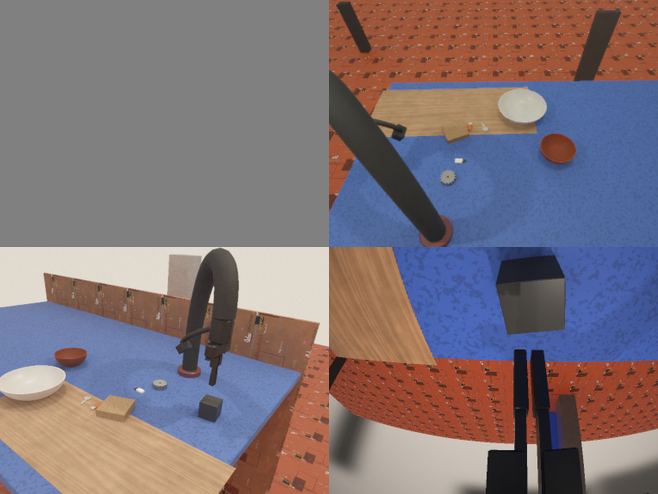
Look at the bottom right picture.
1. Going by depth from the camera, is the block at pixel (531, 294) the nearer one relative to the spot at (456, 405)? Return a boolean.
True
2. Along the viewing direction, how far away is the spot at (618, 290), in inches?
6.5 inches.
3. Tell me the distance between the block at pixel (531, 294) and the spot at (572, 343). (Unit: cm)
13.5 centimeters.
